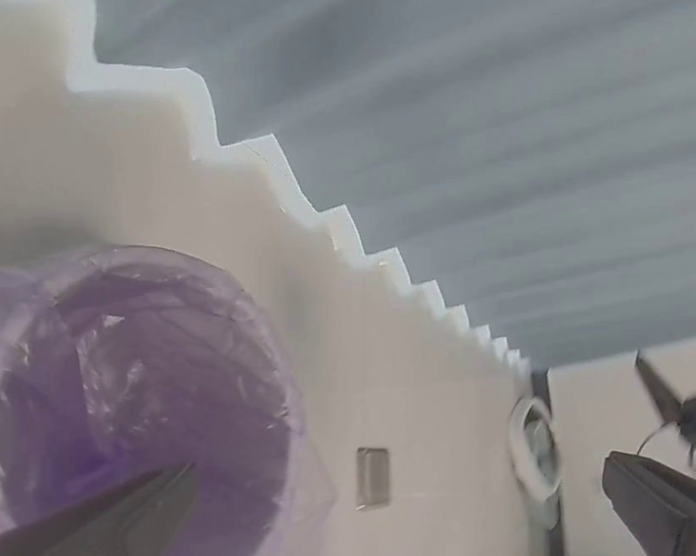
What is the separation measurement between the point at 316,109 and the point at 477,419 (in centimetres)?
108.7

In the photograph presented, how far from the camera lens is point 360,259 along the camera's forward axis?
0.956 metres

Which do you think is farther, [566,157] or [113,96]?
[566,157]

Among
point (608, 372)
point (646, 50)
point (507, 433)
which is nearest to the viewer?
point (646, 50)

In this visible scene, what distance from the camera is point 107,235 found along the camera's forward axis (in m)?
0.488

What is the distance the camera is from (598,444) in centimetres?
171.6

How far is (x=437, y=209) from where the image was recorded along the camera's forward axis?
31.40 inches

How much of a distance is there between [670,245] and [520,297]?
0.424 m

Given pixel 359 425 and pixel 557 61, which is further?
pixel 359 425

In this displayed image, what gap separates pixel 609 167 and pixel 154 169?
71.4 centimetres

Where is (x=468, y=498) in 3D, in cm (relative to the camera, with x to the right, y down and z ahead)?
(32.8, 62.6, 112.3)

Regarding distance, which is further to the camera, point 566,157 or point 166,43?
point 566,157

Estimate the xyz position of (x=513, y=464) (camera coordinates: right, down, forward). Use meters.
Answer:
(0.607, 0.709, 1.496)

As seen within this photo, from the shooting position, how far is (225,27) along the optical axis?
499 mm

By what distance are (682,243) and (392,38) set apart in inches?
33.04

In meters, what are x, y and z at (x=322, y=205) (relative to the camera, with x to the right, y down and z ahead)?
(-0.048, -0.136, 0.816)

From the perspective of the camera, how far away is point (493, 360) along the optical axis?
1.553 m

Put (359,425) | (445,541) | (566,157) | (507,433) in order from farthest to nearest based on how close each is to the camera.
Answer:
1. (507,433)
2. (445,541)
3. (359,425)
4. (566,157)

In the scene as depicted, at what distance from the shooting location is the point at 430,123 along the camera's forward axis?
2.020 ft

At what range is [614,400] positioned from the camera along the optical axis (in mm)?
1726

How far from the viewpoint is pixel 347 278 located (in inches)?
35.37

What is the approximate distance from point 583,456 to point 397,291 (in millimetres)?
1403

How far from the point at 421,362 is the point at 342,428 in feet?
1.214
